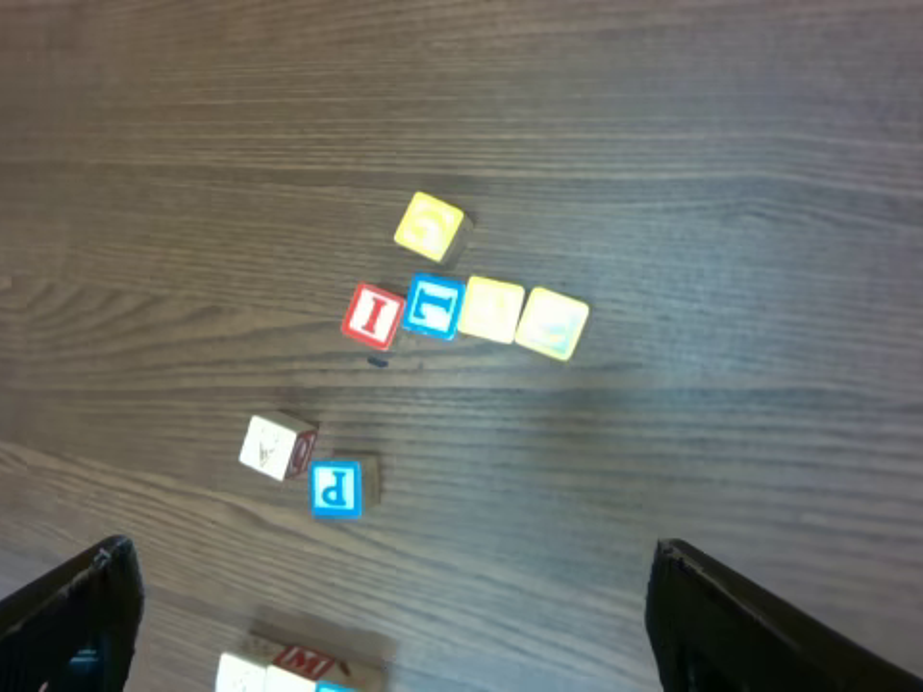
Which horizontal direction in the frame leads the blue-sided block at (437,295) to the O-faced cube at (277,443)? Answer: left
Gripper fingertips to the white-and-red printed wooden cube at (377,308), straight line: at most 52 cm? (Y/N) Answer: Y
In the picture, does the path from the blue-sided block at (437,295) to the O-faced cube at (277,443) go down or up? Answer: down
